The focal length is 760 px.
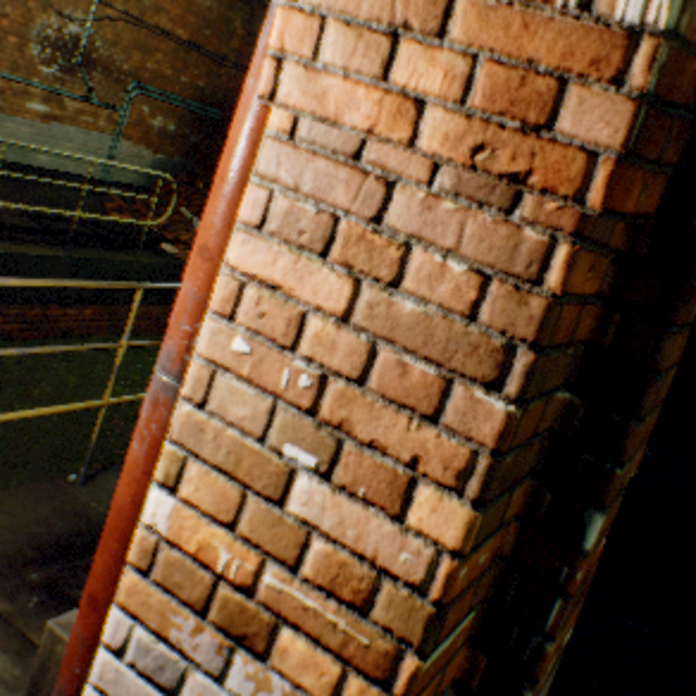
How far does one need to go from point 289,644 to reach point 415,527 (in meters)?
0.35

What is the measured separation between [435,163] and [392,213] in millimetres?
117

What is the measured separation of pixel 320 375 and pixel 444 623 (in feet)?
1.58

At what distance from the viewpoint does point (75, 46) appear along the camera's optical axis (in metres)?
11.6

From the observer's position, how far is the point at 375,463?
1.38 meters

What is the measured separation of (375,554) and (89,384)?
10999 mm

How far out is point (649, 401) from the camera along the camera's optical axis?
4.64 feet

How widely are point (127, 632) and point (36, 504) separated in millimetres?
3202

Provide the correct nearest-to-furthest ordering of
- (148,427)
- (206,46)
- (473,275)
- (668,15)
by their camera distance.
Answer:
(668,15)
(473,275)
(148,427)
(206,46)

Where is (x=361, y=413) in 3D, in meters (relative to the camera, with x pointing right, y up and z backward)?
(0.03, -0.11, -1.39)

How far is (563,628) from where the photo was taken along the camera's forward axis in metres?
1.62

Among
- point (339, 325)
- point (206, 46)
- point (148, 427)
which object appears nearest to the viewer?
point (339, 325)

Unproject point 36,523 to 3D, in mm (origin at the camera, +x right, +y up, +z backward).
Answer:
(-1665, -927, -4430)

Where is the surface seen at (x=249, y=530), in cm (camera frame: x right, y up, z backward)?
(-18, -34, -152)

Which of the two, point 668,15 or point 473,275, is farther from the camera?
point 473,275

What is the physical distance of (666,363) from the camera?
1.42 meters

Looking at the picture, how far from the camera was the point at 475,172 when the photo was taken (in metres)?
1.22

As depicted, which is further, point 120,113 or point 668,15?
point 120,113

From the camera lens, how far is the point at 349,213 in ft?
4.52

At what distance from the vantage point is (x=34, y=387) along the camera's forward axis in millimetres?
10872

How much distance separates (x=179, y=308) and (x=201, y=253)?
0.16 metres

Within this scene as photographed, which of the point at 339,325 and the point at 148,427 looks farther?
the point at 148,427

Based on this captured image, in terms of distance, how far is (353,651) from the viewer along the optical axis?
142cm
